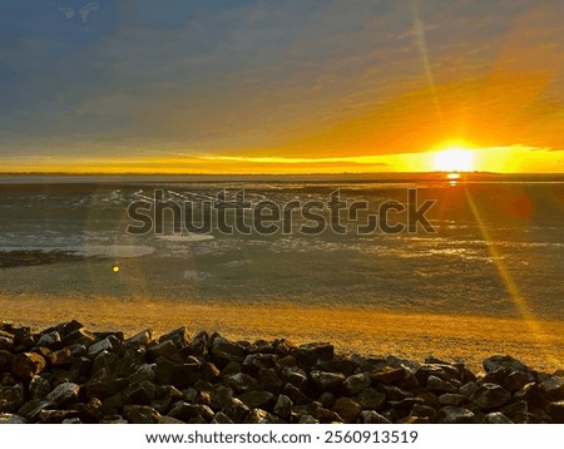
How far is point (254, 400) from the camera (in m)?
5.26
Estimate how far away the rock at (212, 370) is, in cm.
577.7
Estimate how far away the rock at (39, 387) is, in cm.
548.0
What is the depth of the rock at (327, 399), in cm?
534.8
